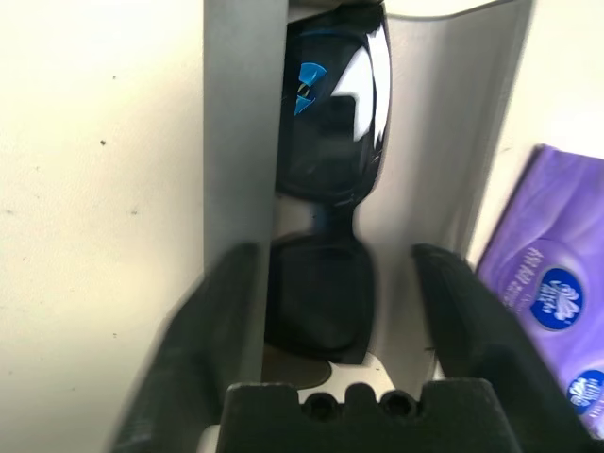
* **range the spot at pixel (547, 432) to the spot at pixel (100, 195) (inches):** 5.5
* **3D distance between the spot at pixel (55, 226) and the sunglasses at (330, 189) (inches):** 3.9
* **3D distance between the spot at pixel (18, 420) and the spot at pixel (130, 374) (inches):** 1.9
